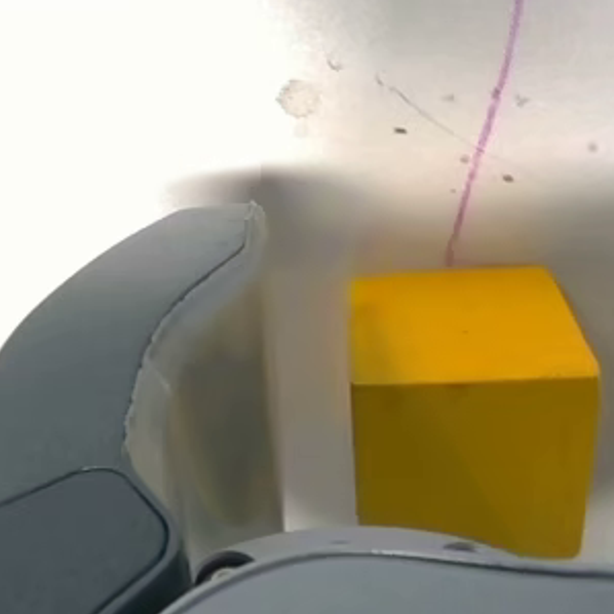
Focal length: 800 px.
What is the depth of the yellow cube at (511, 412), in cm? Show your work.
Physical span ≈ 3.9 cm
Edges: (352, 412), (598, 412)
Span in the image = 598 - 352 = 246 px
Distance from the camera = focal length × physical span / span in the image = 800 × 3.9 / 246 = 12.7 cm
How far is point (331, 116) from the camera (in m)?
0.151
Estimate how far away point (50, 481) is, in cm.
7.4
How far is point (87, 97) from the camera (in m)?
0.153
